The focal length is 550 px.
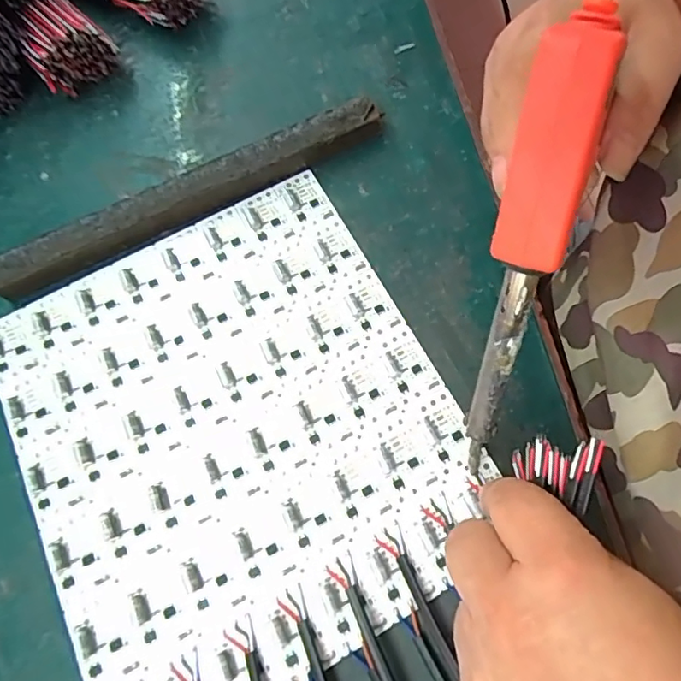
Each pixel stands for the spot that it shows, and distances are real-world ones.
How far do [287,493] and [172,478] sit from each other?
0.059m

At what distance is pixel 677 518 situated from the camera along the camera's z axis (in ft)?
0.658

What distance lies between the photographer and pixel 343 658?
0.831 feet

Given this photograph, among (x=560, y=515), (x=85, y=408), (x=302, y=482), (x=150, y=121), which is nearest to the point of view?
(x=560, y=515)

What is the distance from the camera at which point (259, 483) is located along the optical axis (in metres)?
0.283

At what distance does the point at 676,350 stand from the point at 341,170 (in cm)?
21.7

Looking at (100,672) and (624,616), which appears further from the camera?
(100,672)

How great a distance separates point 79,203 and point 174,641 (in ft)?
0.845

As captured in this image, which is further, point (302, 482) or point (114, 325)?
point (114, 325)

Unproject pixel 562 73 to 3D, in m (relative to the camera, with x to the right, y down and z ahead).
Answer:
(0.073, -0.088, 0.166)

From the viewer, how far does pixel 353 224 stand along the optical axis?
324 mm

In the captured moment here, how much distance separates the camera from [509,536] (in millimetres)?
196

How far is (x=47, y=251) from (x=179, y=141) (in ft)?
0.345

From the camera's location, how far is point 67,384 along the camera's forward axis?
318mm

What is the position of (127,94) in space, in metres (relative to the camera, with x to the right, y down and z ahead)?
(-0.145, -0.172, 0.392)

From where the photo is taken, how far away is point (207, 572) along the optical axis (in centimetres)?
27.5

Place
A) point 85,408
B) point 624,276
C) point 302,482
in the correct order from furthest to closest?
point 85,408
point 302,482
point 624,276

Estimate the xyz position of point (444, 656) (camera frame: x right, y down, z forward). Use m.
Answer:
(0.047, 0.136, 0.244)

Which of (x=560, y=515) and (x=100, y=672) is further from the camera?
(x=100, y=672)

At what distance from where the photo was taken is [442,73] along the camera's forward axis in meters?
0.351

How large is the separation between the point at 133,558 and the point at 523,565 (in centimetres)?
18.8

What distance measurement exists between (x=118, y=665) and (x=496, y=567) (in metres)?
0.181

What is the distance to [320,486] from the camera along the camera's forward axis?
277 mm
